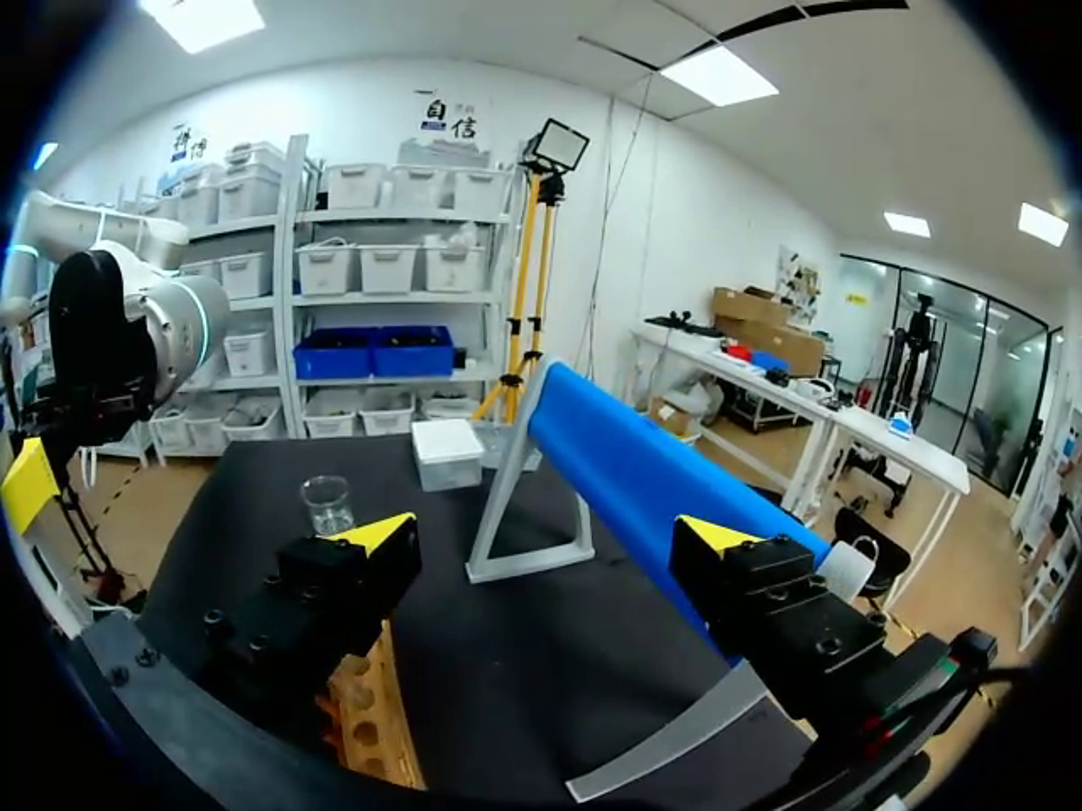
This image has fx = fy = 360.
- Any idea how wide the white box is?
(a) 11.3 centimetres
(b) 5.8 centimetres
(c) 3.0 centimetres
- a
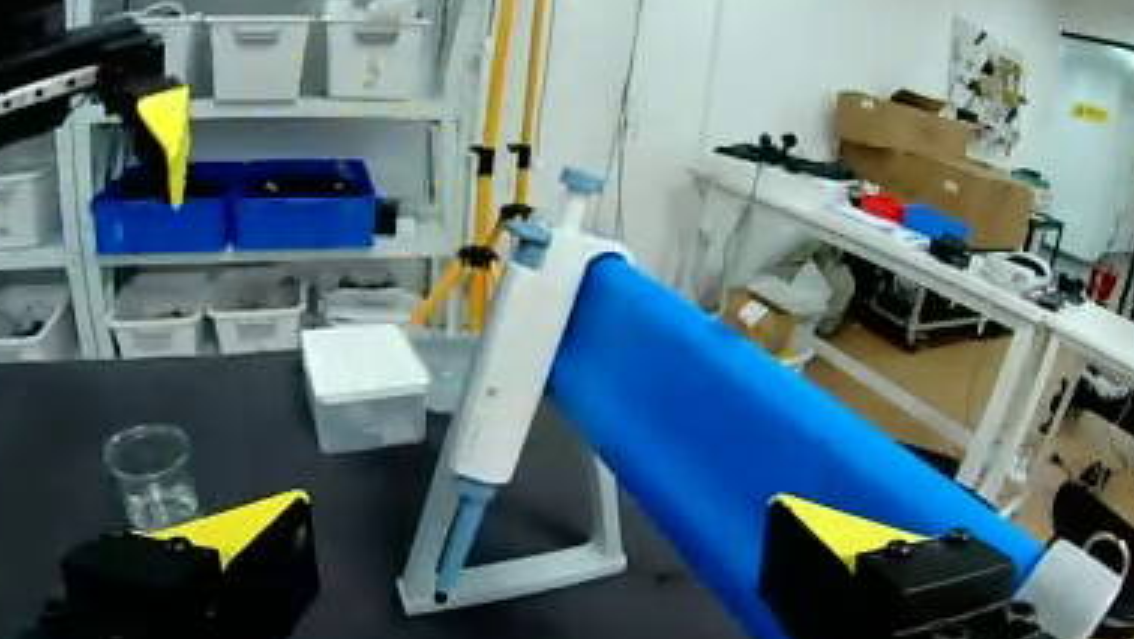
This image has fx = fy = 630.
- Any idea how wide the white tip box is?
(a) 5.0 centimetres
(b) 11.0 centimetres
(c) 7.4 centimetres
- b
